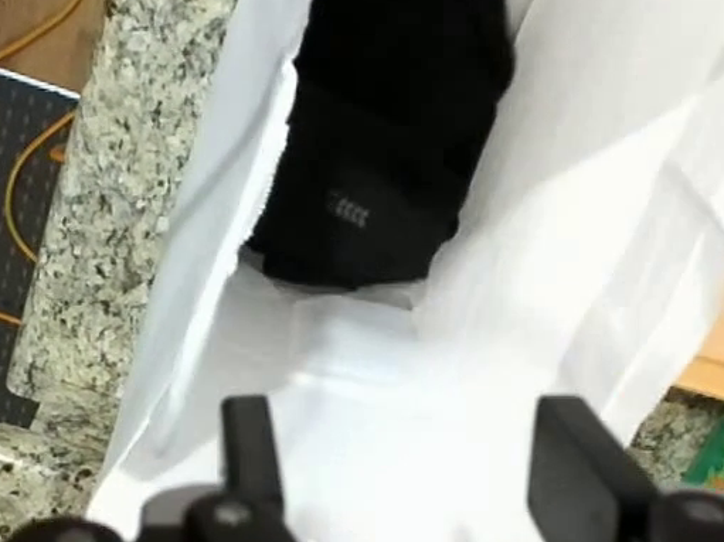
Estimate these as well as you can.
> How far is the point at column 499, row 24 from where the picture was taken in millimetres? Leave out the unit.
578
> distance from camera to the bag near column 629, row 122 in millimetres? Leave out the unit.
395
> Could you check if the point at column 448, row 358 is closer to the camera than 1000 millimetres?
Yes.
> how far away is the point at column 683, row 82 from the camera in this shot
[millimetres] Leave out the unit.
360
